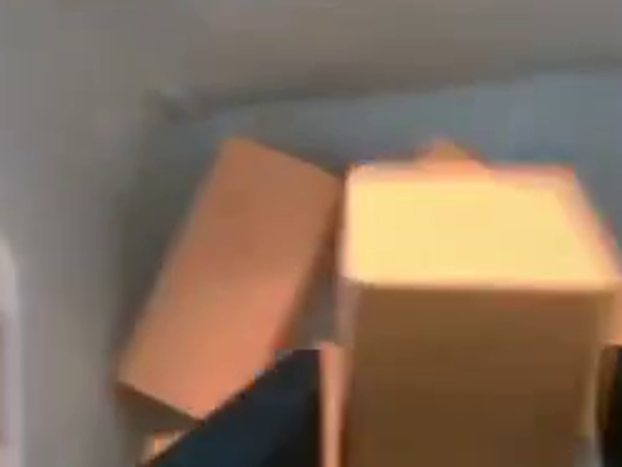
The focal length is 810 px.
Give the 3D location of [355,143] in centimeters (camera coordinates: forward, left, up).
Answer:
(20.2, -1.2, 2.2)

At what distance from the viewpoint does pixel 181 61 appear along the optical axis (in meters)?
0.184

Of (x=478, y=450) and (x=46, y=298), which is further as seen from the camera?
(x=46, y=298)

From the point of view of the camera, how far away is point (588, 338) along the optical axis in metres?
0.089

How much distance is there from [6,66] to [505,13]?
98 mm

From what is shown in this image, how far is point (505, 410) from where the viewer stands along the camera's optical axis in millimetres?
94

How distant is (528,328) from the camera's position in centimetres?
9.0

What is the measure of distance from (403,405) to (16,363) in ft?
0.293

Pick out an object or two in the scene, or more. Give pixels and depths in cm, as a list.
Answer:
- orange block (465,390): 9.3 cm
- white bin (76,16): 15.5 cm

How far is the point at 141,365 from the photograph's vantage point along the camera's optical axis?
186 millimetres

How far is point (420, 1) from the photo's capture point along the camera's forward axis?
6.32 inches

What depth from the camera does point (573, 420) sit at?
0.093 m

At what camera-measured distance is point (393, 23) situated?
0.170m

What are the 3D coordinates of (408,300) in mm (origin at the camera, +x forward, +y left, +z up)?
(90, -11, -8)

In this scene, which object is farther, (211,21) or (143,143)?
(143,143)

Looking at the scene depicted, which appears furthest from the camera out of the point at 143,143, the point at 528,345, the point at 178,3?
the point at 143,143

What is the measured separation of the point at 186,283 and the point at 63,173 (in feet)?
0.116
